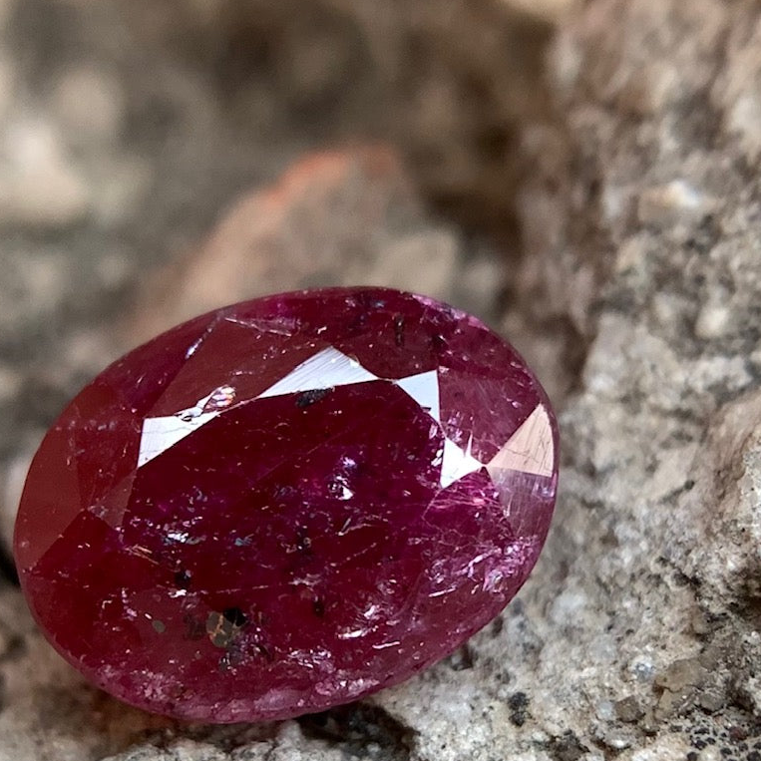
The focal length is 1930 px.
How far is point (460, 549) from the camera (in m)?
0.037
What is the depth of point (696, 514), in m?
0.039
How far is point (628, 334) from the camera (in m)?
0.042
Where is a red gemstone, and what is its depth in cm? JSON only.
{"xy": [286, 503], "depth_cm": 3.7}
